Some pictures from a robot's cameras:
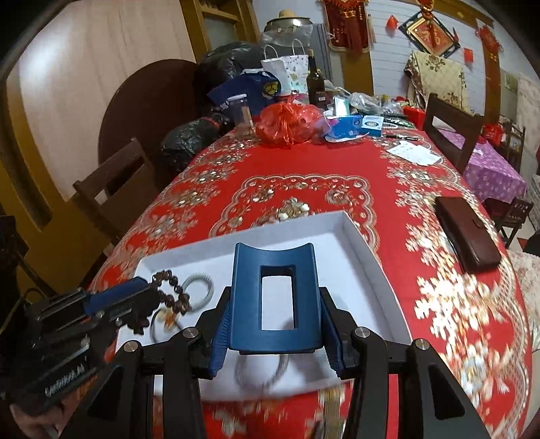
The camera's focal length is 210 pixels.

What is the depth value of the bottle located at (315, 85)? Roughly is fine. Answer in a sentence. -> By my estimate, the bottle located at (315, 85) is 67 cm from the camera.
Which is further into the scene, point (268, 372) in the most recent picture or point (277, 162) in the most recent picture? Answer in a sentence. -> Of point (268, 372) in the most recent picture and point (277, 162) in the most recent picture, the more remote from the camera is point (277, 162) in the most recent picture.
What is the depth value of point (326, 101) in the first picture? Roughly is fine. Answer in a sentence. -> The depth at point (326, 101) in the first picture is 72 cm.
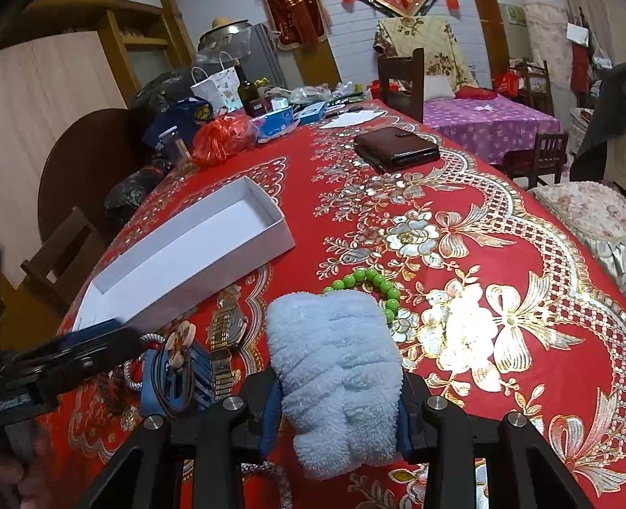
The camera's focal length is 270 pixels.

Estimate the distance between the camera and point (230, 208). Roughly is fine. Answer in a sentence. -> Seen from the camera, point (230, 208) lies at a depth of 42 cm.
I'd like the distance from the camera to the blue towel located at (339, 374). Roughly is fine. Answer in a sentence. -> The distance between the lens and the blue towel located at (339, 374) is 8 cm.
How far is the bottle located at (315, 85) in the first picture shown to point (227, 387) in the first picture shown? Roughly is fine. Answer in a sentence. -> The real-world distance between the bottle located at (315, 85) in the first picture shown and point (227, 387) in the first picture shown is approximately 97 cm.
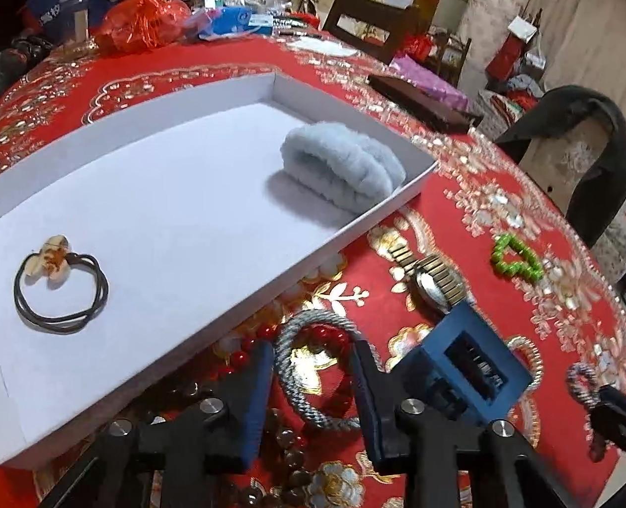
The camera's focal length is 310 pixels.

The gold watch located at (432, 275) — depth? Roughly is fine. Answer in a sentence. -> Seen from the camera, the gold watch located at (432, 275) lies at a depth of 18 cm.
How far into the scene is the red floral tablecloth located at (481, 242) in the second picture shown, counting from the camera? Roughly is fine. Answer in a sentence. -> The red floral tablecloth located at (481, 242) in the second picture shown appears at a camera distance of 20 cm.
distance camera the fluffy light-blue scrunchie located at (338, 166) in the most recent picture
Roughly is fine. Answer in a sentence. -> The distance from the camera to the fluffy light-blue scrunchie located at (338, 166) in the most recent picture is 19 cm.
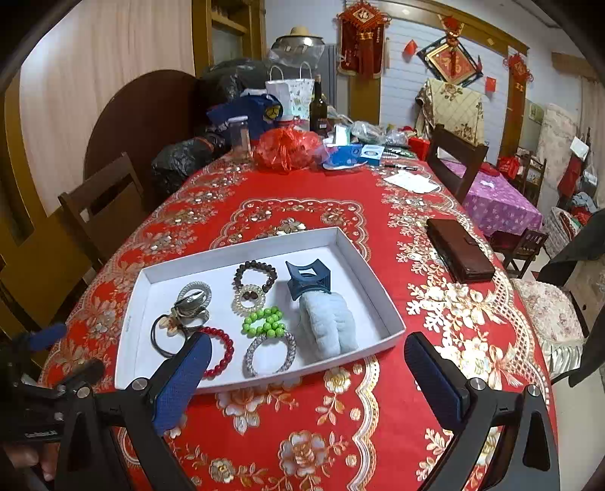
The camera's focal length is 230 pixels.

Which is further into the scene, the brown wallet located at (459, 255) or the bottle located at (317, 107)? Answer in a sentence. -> In terms of distance to the camera, between the brown wallet located at (459, 255) and the bottle located at (317, 107) the larger belongs to the bottle.
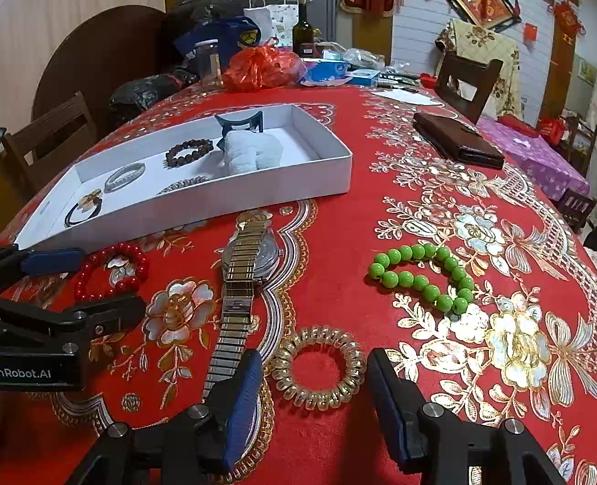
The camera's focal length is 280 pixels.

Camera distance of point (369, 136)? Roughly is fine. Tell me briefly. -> In camera coordinates, point (369, 136) has a depth of 35 cm.
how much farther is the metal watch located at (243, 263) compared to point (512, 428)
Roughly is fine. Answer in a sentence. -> Taking point (512, 428) as the reference, the metal watch located at (243, 263) is farther away by 10 cm.
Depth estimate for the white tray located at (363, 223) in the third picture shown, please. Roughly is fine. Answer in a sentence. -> The camera is separated from the white tray located at (363, 223) in the third picture shown by 18 cm.
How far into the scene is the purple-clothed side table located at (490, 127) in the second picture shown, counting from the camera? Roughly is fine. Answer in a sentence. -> From the lens, the purple-clothed side table located at (490, 127) in the second picture shown is about 139 cm away.
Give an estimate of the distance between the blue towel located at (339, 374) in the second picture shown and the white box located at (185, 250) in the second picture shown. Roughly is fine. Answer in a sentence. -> From the blue towel located at (339, 374) in the second picture shown to the white box located at (185, 250) in the second picture shown it is 34 cm.
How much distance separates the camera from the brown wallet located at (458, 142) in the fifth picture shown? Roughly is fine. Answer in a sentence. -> The distance from the camera to the brown wallet located at (458, 142) in the fifth picture shown is 30 cm.
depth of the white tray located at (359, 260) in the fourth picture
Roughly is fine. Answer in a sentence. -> The estimated depth of the white tray located at (359, 260) in the fourth picture from the camera is 32 cm.
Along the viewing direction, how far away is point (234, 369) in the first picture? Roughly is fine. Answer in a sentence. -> From the lens, point (234, 369) in the first picture is about 19 cm away.
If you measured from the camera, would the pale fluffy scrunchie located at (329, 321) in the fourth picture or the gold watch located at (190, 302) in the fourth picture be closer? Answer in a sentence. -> Comparing the pale fluffy scrunchie located at (329, 321) in the fourth picture with the gold watch located at (190, 302) in the fourth picture, the nearer to the camera is the pale fluffy scrunchie.
